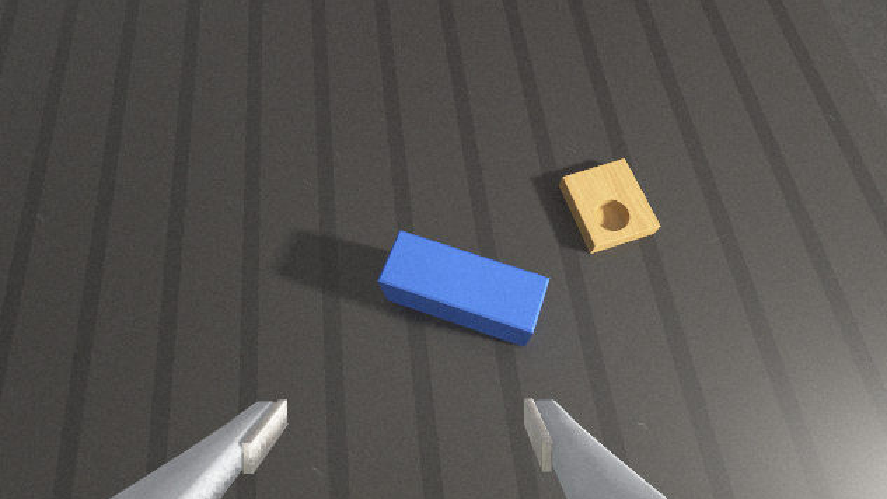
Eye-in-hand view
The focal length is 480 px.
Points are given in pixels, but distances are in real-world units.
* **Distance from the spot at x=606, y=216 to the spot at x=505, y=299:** 11.9 centimeters
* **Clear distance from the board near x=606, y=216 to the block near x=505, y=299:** 5.2 centimeters
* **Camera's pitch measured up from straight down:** 23 degrees
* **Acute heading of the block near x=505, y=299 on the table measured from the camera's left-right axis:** 20 degrees
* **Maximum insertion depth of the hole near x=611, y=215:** 1.0 centimeters
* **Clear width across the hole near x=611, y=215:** 2.5 centimeters
